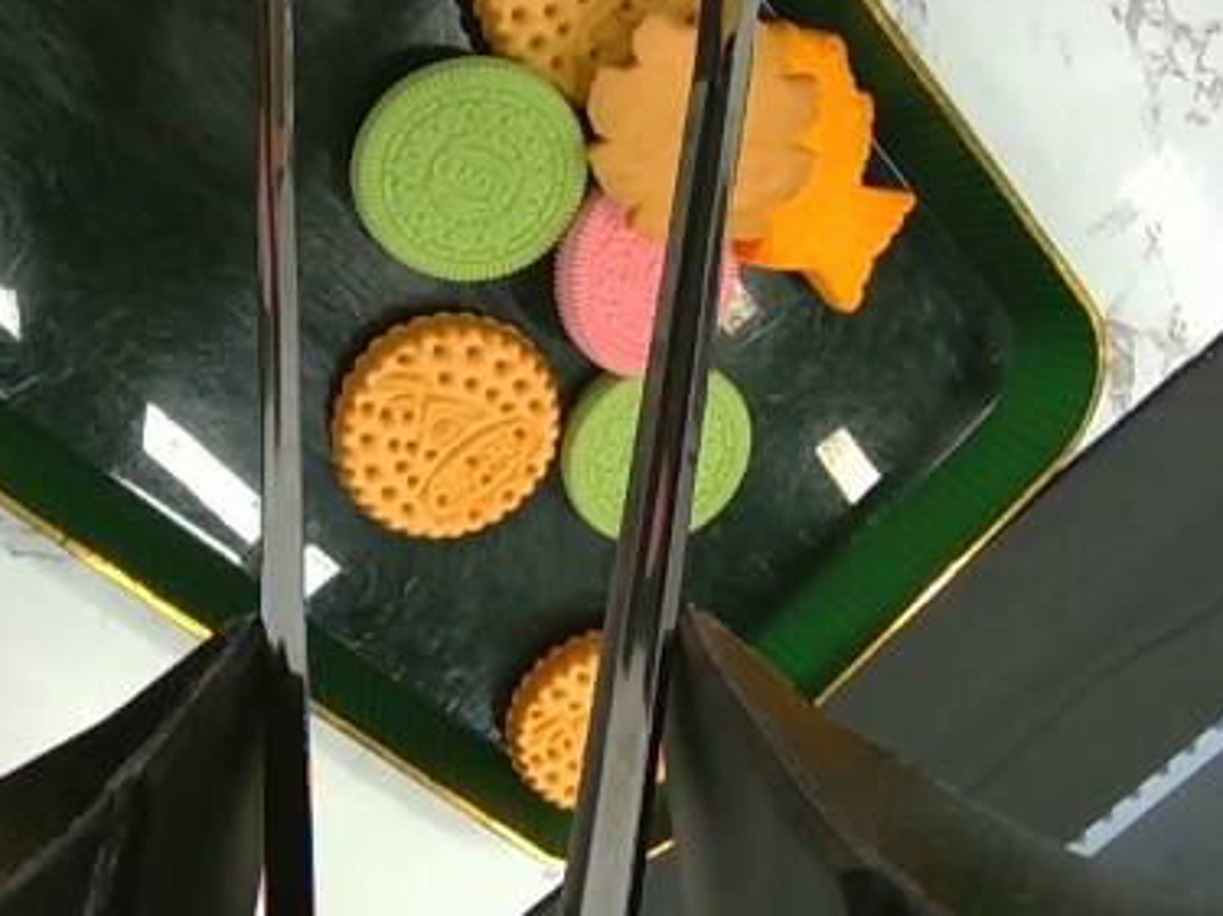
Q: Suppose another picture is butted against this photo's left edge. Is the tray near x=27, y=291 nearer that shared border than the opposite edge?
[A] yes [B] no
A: A
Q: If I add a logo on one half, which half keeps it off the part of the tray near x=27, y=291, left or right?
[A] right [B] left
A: A
